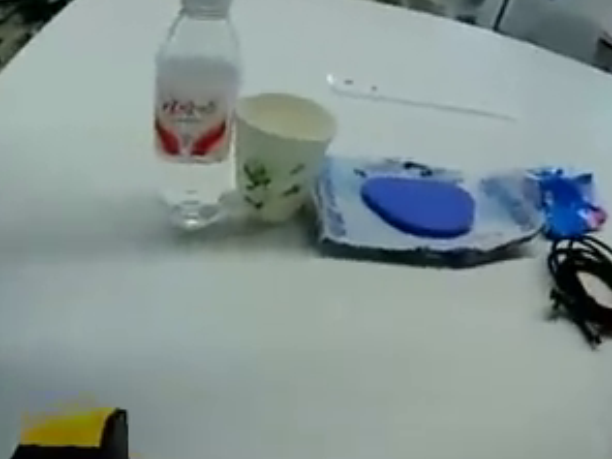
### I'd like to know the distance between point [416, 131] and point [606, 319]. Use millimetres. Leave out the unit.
307

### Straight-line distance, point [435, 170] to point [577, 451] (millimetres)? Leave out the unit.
298

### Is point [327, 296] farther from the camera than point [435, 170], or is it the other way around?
point [435, 170]

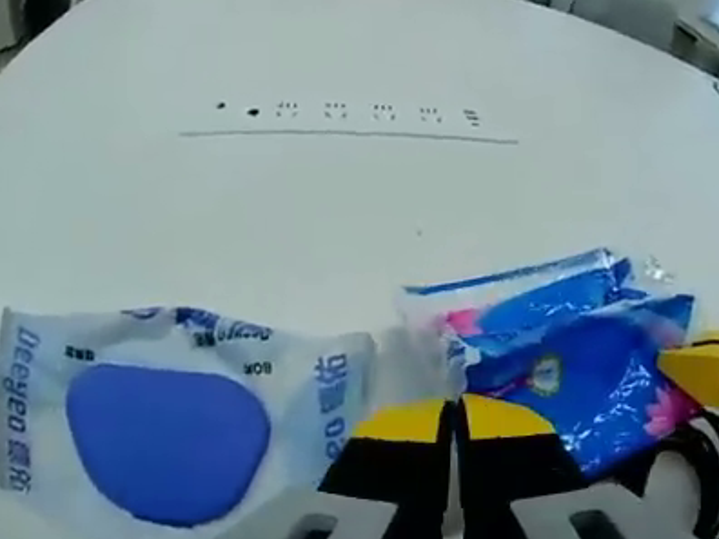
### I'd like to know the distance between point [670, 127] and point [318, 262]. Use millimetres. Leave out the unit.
548

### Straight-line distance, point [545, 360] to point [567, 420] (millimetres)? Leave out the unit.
29

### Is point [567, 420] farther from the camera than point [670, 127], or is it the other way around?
point [670, 127]

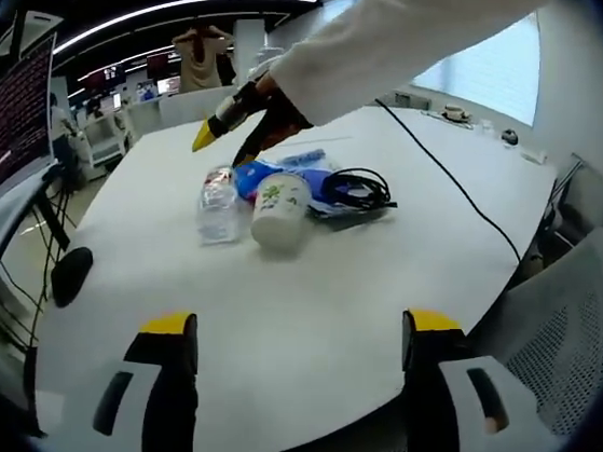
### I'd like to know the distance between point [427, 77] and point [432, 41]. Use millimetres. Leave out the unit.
2818

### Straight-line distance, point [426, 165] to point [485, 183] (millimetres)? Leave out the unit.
179

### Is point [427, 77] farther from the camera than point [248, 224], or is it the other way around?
point [427, 77]

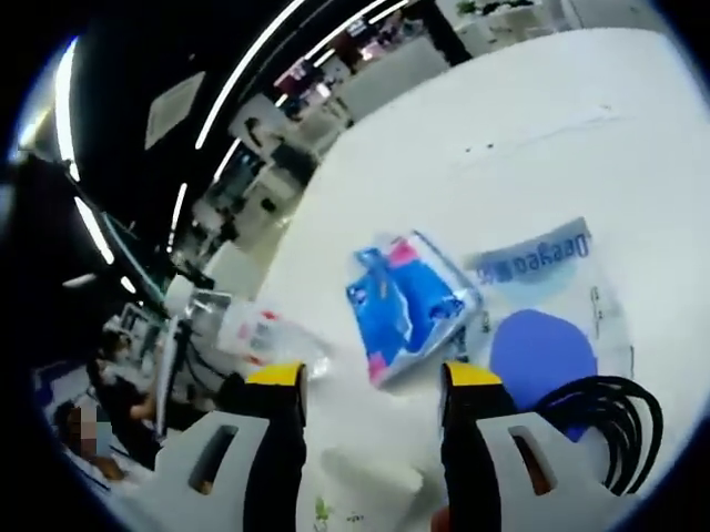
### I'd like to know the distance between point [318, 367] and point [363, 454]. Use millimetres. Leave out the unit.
107

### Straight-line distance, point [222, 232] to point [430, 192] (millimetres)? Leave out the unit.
5178

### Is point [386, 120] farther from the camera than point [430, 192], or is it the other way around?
point [386, 120]

